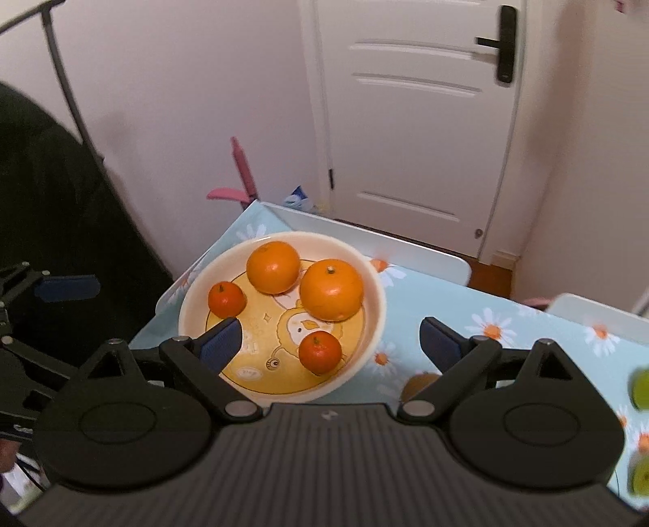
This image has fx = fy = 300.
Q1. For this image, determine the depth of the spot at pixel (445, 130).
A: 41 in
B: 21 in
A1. A

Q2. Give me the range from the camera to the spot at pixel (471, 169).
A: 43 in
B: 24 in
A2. A

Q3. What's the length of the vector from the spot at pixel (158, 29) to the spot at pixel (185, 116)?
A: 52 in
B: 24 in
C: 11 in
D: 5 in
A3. C

